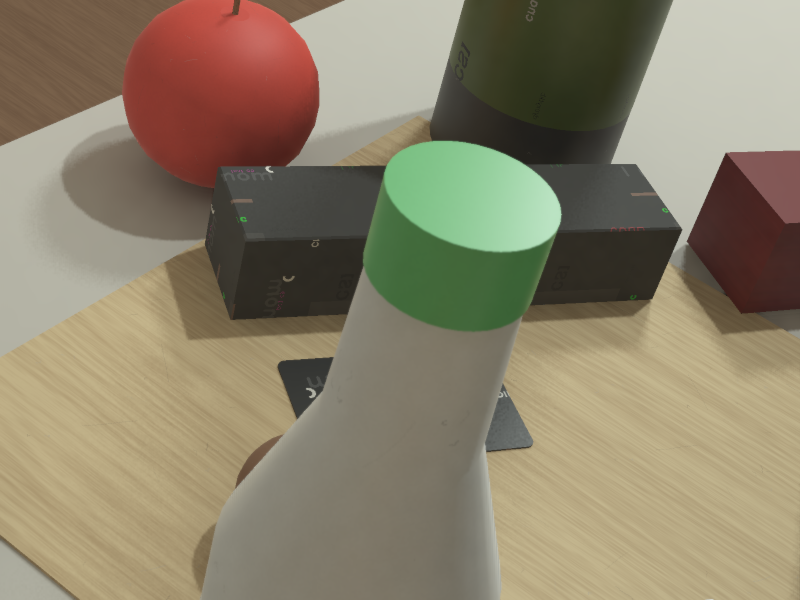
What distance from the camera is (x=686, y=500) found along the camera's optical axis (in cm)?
52.8

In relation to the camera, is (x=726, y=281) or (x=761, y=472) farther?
(x=726, y=281)

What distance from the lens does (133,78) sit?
574 millimetres

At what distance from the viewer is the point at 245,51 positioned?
563 mm

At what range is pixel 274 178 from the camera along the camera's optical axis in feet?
1.823

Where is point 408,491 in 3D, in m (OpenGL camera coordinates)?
(0.002, -0.034, -0.258)

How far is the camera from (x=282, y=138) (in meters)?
0.577

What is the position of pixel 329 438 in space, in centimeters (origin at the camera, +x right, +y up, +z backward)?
(-1.3, -2.5, -26.1)

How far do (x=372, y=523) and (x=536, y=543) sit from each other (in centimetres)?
24.5

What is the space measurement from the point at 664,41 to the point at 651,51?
0.616 feet

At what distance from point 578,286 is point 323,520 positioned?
1.143 ft

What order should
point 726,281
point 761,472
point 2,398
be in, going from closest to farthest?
point 2,398 → point 761,472 → point 726,281

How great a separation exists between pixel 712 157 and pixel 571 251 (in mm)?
176

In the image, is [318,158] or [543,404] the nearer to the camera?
[543,404]

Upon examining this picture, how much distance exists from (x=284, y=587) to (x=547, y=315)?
33.8cm

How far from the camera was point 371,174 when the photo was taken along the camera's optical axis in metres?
0.572

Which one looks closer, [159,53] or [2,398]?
[2,398]

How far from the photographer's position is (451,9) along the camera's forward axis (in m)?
0.784

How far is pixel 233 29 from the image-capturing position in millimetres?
567

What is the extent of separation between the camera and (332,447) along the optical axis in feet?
0.854

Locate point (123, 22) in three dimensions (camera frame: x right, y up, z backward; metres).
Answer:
(-0.364, 0.365, -1.889)

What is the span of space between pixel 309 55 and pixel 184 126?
63 mm

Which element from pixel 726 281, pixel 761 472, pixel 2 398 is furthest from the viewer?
pixel 726 281
